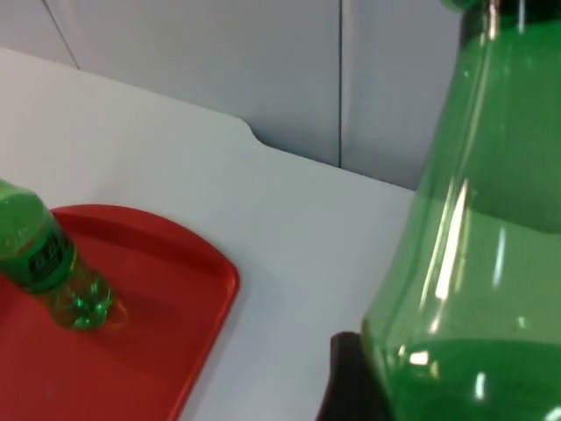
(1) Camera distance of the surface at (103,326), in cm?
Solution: about 54 cm
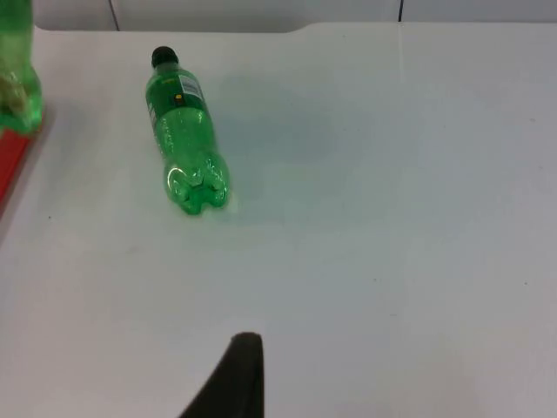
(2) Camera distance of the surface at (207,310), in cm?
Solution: about 45 cm
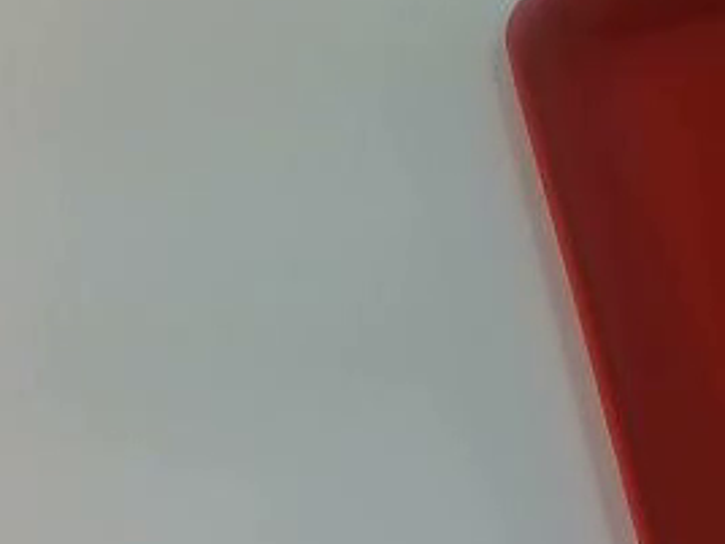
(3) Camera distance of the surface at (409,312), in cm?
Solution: about 51 cm
